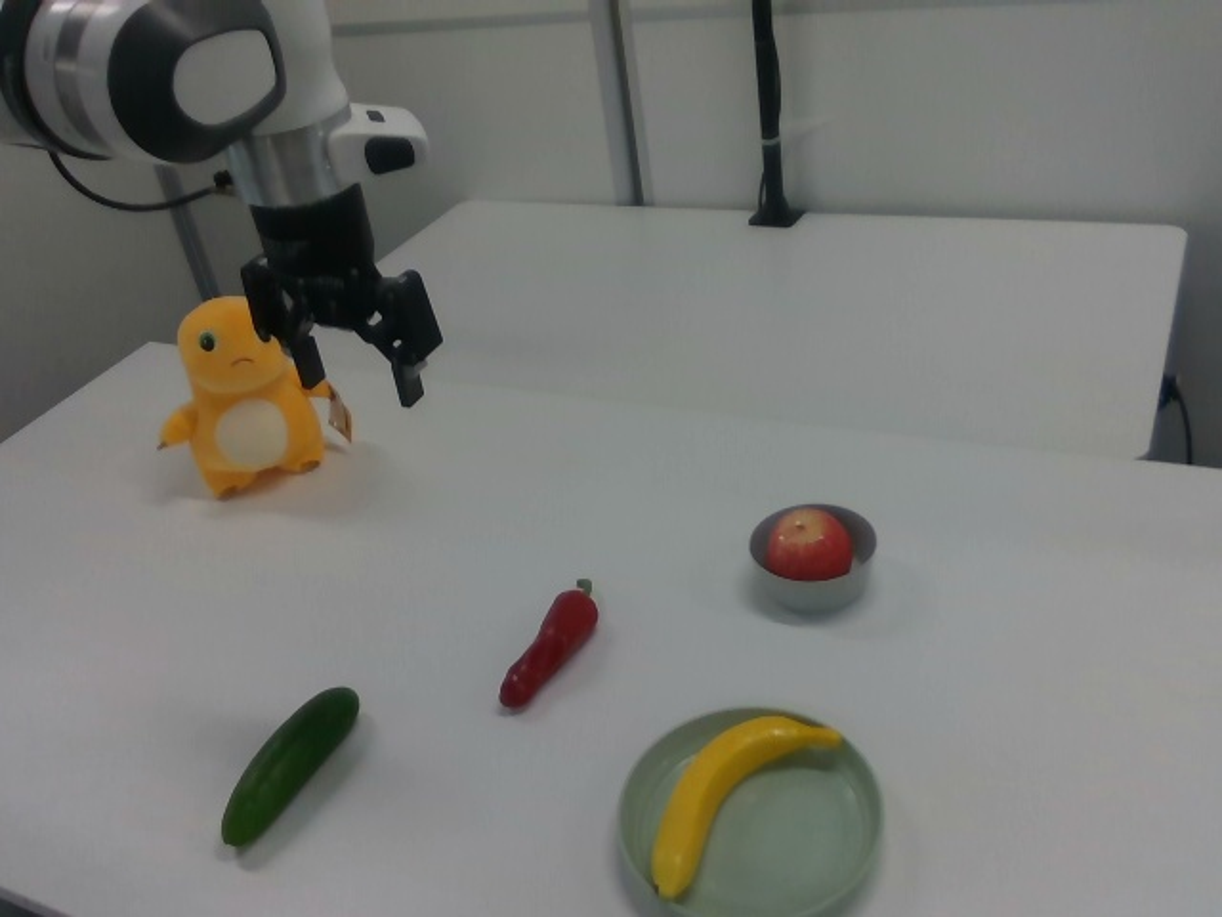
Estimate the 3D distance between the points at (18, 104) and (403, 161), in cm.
22.7
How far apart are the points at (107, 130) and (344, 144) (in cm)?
15.1
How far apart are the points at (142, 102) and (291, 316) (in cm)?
23.7
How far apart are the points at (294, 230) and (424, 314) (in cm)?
10.5
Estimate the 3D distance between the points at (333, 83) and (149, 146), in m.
0.142
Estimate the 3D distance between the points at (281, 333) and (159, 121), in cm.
25.1
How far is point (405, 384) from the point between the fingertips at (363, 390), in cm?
5.3
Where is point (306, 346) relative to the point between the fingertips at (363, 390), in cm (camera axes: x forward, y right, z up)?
-0.1, -4.3, 3.3
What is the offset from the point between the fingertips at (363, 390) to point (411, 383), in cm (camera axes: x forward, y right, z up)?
-3.9, 4.3, 0.3
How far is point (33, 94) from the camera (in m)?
0.651
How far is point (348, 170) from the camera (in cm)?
75.2
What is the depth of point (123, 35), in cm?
61.3
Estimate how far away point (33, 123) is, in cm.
66.9
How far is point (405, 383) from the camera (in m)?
0.845
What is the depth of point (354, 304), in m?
0.814
